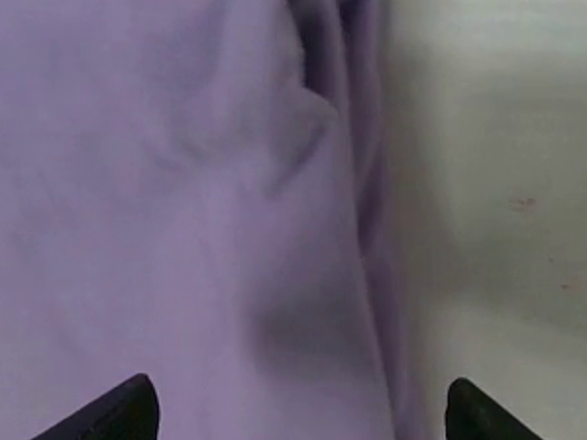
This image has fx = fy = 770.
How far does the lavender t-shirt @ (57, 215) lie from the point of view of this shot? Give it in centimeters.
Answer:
Roughly 18.7 centimeters from the viewpoint.
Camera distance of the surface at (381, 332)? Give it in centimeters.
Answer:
Looks like 17.4 centimeters.
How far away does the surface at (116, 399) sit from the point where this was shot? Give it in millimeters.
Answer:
I'd estimate 129 millimeters.
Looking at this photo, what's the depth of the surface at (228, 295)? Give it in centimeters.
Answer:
17.3 centimeters or so.
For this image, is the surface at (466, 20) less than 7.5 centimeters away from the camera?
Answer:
no
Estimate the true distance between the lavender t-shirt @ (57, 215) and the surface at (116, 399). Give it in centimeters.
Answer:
~7.1 centimeters
